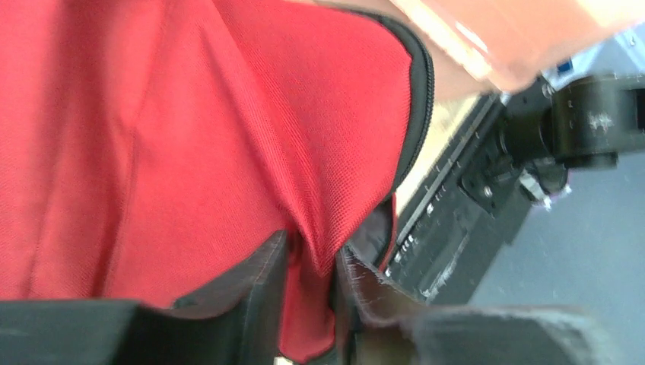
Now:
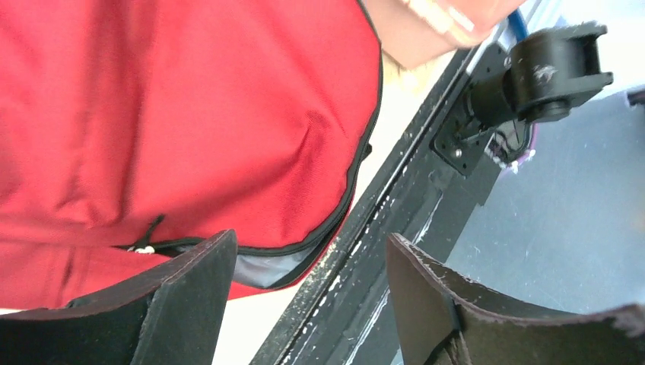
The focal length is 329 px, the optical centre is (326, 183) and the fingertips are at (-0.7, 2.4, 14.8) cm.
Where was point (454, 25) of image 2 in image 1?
[491, 69]
